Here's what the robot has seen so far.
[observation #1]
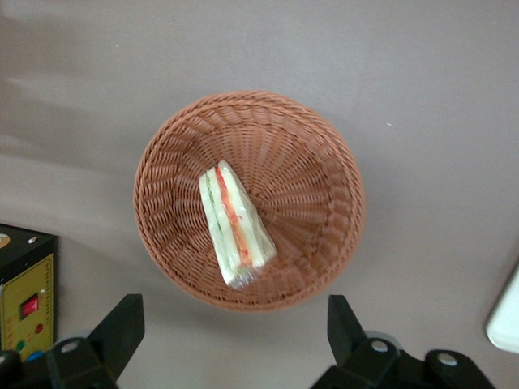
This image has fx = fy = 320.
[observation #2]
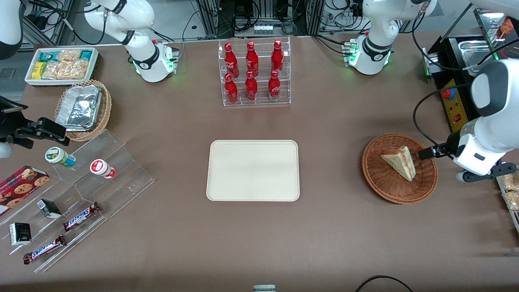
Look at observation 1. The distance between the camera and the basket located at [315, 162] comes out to 42.3 cm.
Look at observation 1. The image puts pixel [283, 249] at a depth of 45.4 cm.
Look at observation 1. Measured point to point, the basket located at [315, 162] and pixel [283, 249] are 13.3 cm apart.
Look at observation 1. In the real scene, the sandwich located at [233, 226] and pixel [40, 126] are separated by 31.8 cm, point to point.
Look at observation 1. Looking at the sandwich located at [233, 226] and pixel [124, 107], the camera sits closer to the sandwich located at [233, 226].
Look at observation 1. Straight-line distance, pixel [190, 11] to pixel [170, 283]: 38.8 cm.
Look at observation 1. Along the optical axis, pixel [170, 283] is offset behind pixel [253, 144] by 8.8 cm.
